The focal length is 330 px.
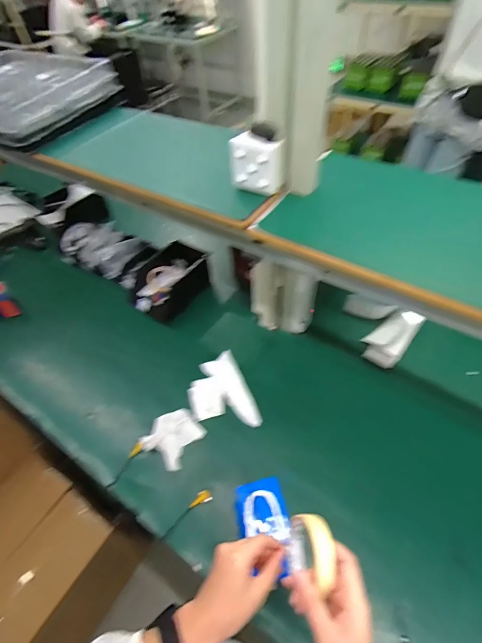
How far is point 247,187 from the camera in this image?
0.634 m

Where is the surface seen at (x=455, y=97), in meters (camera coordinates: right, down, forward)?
(1.099, -1.146, 1.704)

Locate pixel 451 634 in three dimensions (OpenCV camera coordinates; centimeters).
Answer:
(35.4, 52.5, 55.7)

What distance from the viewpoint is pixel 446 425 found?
70.3cm

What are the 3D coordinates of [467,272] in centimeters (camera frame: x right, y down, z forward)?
(50.0, -10.8, 73.4)

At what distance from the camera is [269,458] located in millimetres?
765

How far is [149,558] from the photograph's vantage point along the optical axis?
1.308 meters

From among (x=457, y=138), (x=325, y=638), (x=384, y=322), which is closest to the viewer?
(x=325, y=638)

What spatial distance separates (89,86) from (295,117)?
0.664 meters

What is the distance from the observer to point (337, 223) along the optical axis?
0.728 meters

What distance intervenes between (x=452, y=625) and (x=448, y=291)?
0.623 m

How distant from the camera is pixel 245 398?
2.783ft

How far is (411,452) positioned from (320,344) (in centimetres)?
34.5

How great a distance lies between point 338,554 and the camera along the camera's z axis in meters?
0.379

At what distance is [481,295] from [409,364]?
0.283 metres

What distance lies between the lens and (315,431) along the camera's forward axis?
2.548 feet

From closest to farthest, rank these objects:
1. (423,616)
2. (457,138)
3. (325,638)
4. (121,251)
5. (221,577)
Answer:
(325,638), (221,577), (423,616), (121,251), (457,138)

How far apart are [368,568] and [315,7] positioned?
0.908m

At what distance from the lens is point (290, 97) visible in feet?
1.710

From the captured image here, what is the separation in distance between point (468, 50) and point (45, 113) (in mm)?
1883

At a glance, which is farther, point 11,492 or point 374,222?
point 11,492

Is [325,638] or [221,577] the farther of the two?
[221,577]

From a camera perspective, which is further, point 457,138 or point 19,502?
point 457,138
